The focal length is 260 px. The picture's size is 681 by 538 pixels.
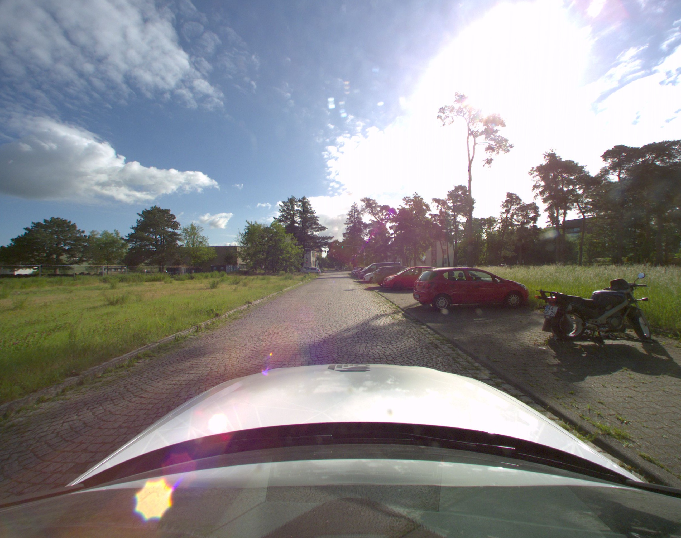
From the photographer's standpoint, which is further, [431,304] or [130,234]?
[130,234]

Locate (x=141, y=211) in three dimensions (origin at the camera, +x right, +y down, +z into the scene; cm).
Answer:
(-5528, -1592, 7235)

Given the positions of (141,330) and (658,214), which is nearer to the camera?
(141,330)

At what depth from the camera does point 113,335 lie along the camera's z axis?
210 inches

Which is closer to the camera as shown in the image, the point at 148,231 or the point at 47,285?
the point at 47,285

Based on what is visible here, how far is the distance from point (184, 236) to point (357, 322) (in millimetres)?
78728

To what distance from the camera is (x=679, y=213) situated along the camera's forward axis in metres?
34.2

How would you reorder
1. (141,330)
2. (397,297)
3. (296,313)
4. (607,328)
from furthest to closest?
1. (397,297)
2. (296,313)
3. (141,330)
4. (607,328)

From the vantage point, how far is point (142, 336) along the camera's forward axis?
18.3 feet

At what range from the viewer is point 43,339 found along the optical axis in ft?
15.6

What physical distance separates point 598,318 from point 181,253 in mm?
84023

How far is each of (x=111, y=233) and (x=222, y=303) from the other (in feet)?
299

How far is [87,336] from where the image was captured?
5117mm

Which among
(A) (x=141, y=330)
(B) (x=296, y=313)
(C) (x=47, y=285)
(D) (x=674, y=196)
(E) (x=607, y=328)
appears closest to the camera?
(E) (x=607, y=328)

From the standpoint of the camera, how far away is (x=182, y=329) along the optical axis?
647cm

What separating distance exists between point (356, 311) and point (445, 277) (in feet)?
10.7

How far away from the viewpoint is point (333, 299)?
11.6m

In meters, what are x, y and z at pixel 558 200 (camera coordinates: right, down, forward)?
(34.85, -10.79, 39.97)

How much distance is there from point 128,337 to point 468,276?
31.2 ft

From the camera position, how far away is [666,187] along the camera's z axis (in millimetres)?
34612

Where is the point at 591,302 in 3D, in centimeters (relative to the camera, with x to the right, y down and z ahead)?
(481, 64, 479)

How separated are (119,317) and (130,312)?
5.64ft

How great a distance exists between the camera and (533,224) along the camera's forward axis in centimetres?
6521
